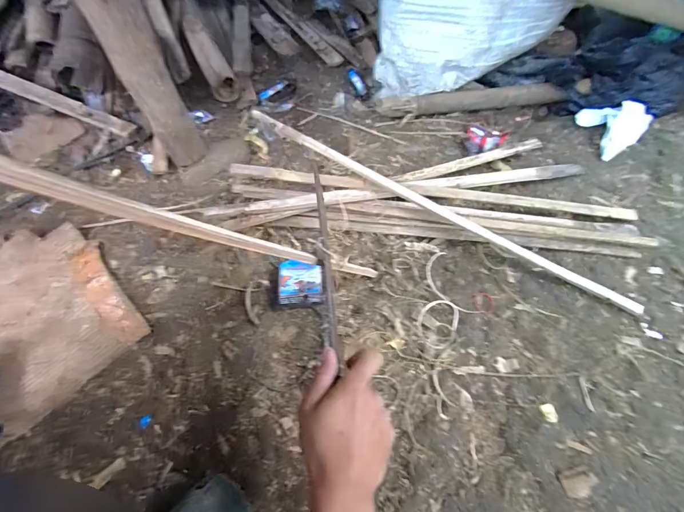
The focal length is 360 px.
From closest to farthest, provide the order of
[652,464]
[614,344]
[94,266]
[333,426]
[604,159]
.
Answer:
[333,426]
[652,464]
[614,344]
[94,266]
[604,159]

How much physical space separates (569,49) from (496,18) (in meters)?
0.292

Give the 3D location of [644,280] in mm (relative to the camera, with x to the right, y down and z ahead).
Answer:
(475, 39, 565)

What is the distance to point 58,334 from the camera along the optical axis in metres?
0.572

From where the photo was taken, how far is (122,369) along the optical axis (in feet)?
1.782

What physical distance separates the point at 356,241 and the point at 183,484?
0.422m

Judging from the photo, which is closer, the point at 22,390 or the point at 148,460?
the point at 148,460

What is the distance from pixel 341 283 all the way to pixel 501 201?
0.313 meters

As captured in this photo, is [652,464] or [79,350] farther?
[79,350]

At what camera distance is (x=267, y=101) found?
0.829m

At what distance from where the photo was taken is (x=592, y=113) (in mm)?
705

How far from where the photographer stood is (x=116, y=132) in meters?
0.725

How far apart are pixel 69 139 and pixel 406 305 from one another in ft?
2.666

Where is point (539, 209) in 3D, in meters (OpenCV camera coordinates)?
(0.338, -0.080, 0.618)

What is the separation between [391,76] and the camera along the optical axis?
30.28 inches

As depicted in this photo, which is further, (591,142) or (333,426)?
(591,142)

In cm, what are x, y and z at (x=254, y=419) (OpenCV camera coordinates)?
(-12.2, 22.7, 50.0)

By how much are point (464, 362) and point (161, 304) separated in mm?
481

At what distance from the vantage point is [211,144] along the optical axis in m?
0.763

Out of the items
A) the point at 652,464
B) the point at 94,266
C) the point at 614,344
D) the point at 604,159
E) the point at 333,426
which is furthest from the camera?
the point at 604,159

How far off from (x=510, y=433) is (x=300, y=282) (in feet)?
1.188

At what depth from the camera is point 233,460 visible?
0.478m

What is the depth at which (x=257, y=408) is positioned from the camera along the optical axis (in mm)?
504
